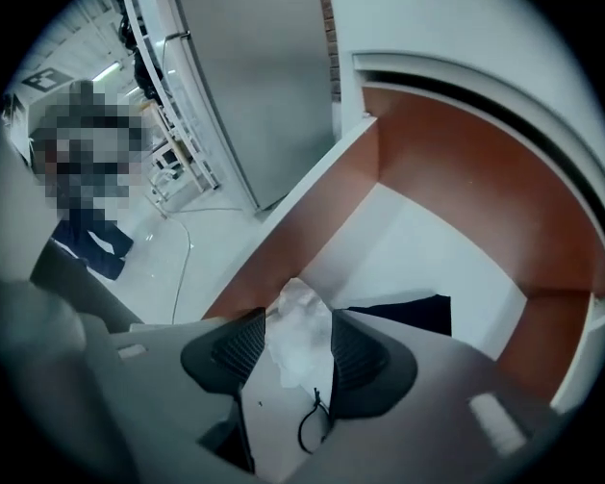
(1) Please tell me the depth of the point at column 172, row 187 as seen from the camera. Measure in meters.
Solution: 1.045 meters.
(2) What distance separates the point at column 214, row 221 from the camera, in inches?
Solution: 26.7 inches.
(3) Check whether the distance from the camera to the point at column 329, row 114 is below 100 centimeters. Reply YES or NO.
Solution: YES.
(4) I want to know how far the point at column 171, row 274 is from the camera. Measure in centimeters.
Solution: 55.3 centimeters.
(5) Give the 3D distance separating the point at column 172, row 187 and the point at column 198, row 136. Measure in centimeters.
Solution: 99.2 centimeters.
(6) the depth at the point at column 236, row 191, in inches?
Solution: 20.8 inches.
